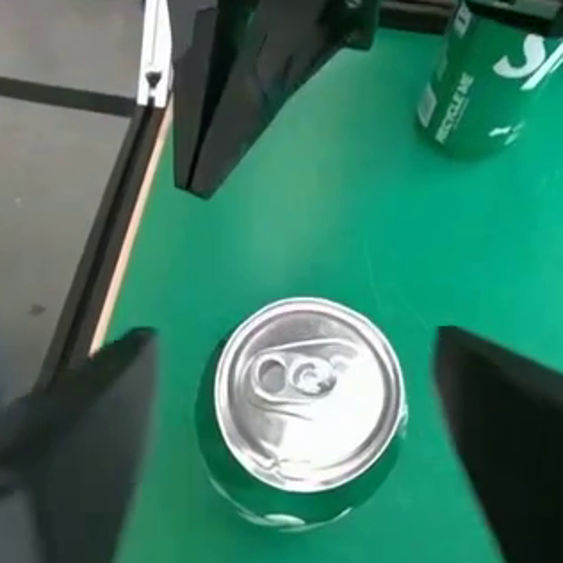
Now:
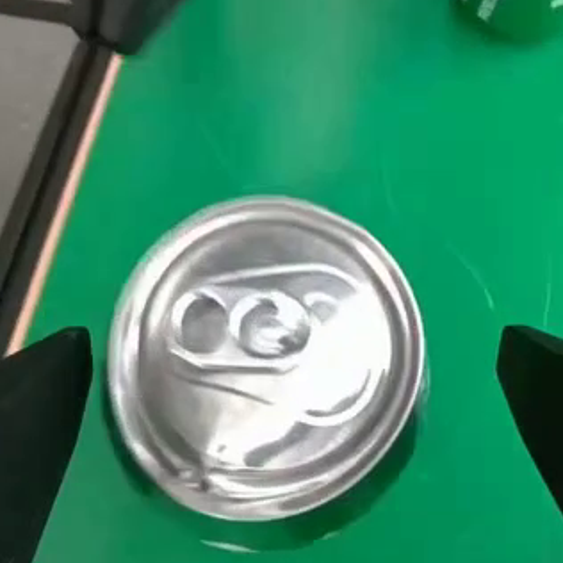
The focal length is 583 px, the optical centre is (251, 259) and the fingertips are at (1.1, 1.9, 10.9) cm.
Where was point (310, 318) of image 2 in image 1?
[335, 371]
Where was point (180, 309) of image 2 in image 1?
[257, 366]
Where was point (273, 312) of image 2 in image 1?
[312, 368]
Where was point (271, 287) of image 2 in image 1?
[311, 354]
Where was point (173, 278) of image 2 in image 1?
[248, 345]
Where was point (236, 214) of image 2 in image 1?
[284, 307]
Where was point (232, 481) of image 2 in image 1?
[292, 468]
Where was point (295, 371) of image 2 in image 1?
[328, 402]
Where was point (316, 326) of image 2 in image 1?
[339, 376]
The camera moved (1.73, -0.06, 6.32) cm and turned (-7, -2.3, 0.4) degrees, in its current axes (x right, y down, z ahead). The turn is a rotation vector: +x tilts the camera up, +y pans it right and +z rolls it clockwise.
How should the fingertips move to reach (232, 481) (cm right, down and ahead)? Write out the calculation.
Same point in image 1: (292, 468)
Lens distortion: small
Without the rotation = (292, 468) rotated by (7, 2.3, -0.4) degrees = (315, 391)
Shift in y = 391 - 481 = -90 px
Pixels from centre = 391 - 259 = 132 px
Depth = (focal length * move down - pixels from centre * move ahead) / shift = (583 * (-0.06) - 132 * 6.32) / (-90) = (-34.98 - 834.24) / (-90) = -869.22 / (-90) = 9.7 cm
Right of the camera = (x - centre x) * depth / focal length = (232 - 251) * 9.7 / 583 = -0.3 cm
Down from the camera = (y - centre y) * depth / focal length = (481 - 259) * 9.7 / 583 = 3.7 cm
Offset = (right, down, depth) - fingertips = (-0.3, 3.7, 9.7) - (1.1, 1.9, 10.9) = (-1.4, 1.8, -1.2) cm
Between the fingers? maybe
